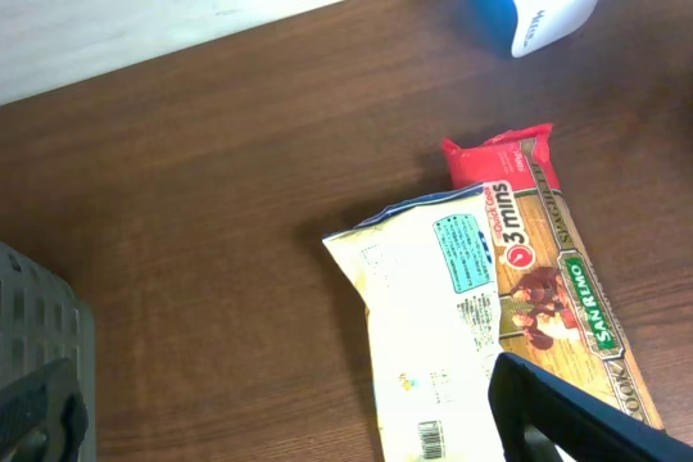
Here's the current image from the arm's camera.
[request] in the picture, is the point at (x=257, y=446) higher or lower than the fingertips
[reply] In the picture, the point at (x=257, y=446) appears lower than the fingertips.
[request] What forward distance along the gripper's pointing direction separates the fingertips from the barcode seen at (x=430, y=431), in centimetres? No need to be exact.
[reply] The barcode seen at (x=430, y=431): 14 cm.
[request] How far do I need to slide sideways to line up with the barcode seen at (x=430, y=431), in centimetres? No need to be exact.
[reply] Roughly 11 cm right.
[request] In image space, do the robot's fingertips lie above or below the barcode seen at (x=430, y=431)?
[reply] In the picture, the robot's fingertips are above the barcode seen at (x=430, y=431).
